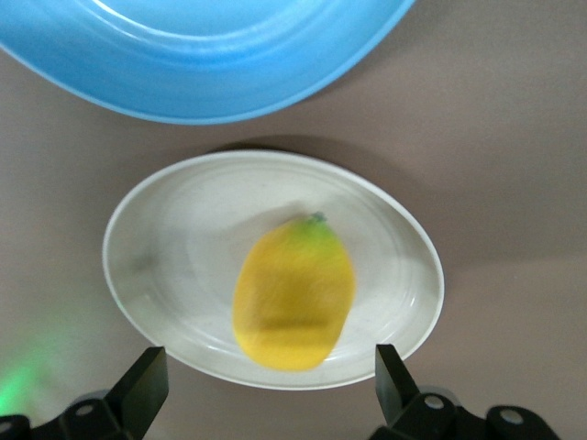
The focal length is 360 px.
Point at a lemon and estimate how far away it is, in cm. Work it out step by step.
Location: (293, 297)
Edges: (267, 366), (323, 217)
Size in pixels = sqrt((323 - 267)^2 + (366 - 217)^2) = 159 px
True size ≈ 8.3 cm
Depth = focal length * true size / size in pixels = 360 * 8.3 / 159 = 18.8 cm
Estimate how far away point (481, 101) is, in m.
0.151
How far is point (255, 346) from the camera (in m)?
0.179
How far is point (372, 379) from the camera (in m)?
0.289
